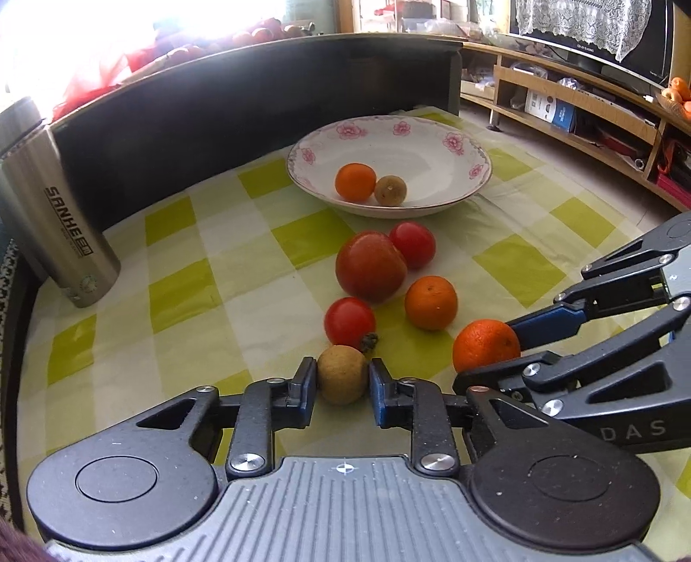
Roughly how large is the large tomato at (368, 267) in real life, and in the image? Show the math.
Actual size ≈ 4.2 cm
Edges: (348, 241), (391, 295)
Size in the image = √((391 - 348)² + (295 - 241)²) = 69 px
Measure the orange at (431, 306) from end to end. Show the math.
Actual size ≈ 3.1 cm
Edges: (431, 276), (431, 330)
Size in the image = 330 - 276 = 54 px
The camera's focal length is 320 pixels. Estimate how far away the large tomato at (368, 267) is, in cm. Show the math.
Depth = focal length × actual size / size in the image = 320 × 4.2 / 69 = 19.5 cm
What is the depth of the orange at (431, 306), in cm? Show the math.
Depth = focal length × actual size / size in the image = 320 × 3.1 / 54 = 18.4 cm
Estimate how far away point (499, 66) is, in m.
0.98
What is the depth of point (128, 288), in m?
0.23
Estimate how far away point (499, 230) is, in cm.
24.3
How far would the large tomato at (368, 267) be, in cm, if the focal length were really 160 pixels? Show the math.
Depth = focal length × actual size / size in the image = 160 × 4.2 / 69 = 9.7 cm
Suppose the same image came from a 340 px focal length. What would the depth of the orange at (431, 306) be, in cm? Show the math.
Depth = focal length × actual size / size in the image = 340 × 3.1 / 54 = 19.5 cm
